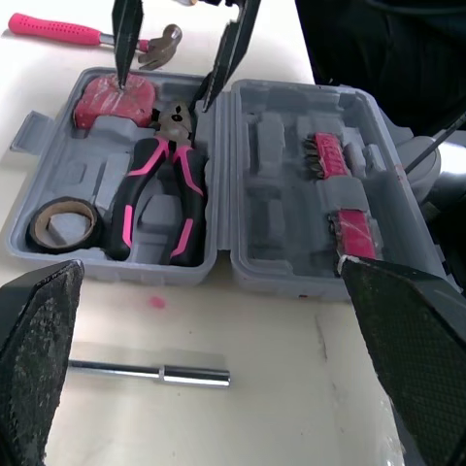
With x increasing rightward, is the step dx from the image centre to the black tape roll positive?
no
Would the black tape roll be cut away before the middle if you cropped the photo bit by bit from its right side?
no
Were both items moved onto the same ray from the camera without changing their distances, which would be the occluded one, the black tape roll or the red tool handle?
the red tool handle
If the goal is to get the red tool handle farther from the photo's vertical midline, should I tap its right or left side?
right
